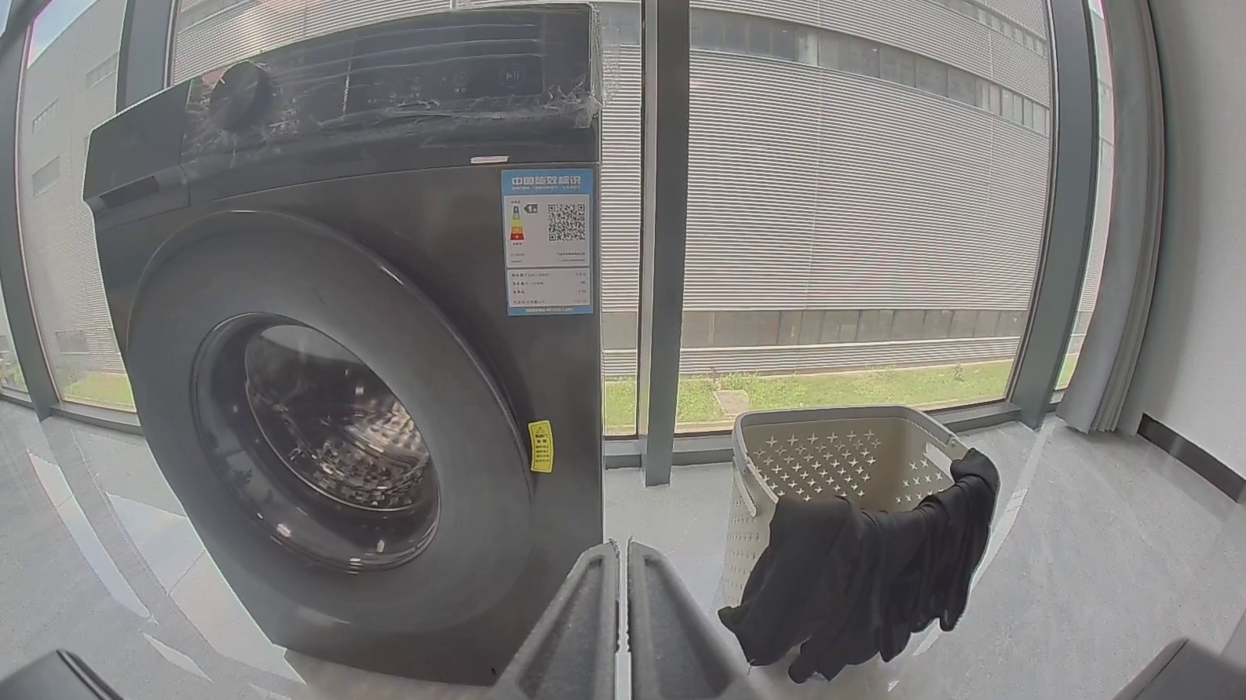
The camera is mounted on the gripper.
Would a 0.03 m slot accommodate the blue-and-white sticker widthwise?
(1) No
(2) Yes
1

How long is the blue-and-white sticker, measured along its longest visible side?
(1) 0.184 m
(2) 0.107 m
2

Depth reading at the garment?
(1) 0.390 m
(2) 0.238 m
1

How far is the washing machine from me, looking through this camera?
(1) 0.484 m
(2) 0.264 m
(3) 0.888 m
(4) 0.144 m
2

